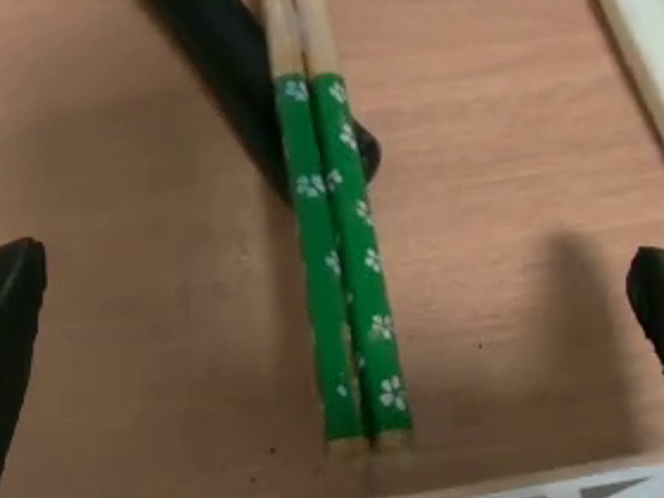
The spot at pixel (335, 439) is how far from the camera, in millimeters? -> 122 millimeters
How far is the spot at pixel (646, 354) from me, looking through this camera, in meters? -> 0.140 meters
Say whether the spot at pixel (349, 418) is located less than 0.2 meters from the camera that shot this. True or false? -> true
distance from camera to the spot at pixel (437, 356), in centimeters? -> 14.0 centimeters
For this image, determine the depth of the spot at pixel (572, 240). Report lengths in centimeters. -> 15.2 centimeters
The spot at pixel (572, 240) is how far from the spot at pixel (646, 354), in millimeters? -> 25 millimeters
